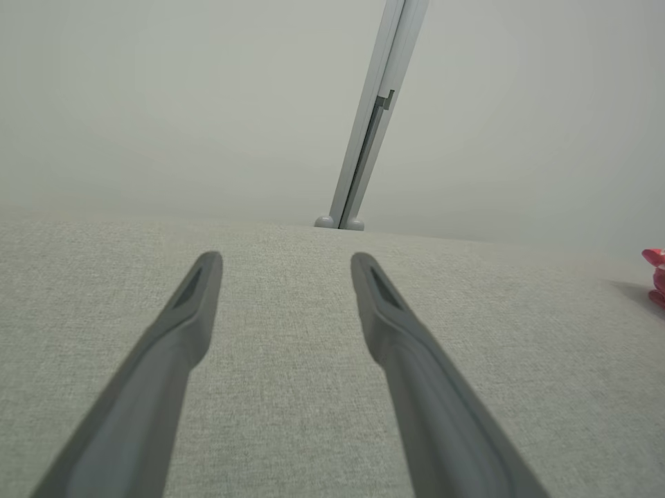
The picture puts the spot at [657, 46] at a depth of 68.2 centimeters.
The picture puts the spot at [590, 456] at a depth of 21.7 centimeters.
The picture puts the spot at [519, 142] at a depth of 73.6 centimeters.
The picture puts the spot at [664, 75] at a depth of 72.1 centimeters.
